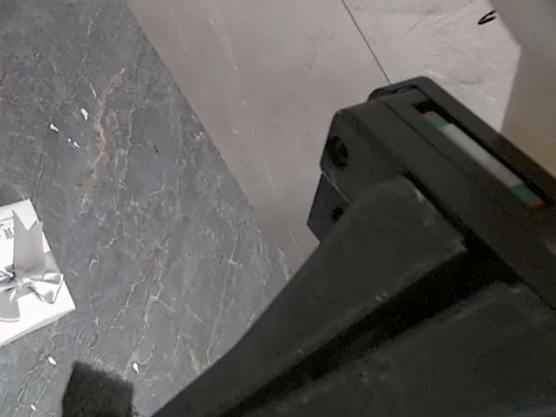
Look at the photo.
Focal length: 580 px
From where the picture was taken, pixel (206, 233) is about 0.576 metres away.
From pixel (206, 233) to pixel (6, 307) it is 0.289 metres.
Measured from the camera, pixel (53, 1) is 0.503 metres away.
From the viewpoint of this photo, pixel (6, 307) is 0.299 metres away.
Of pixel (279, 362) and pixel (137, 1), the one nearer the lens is pixel (279, 362).
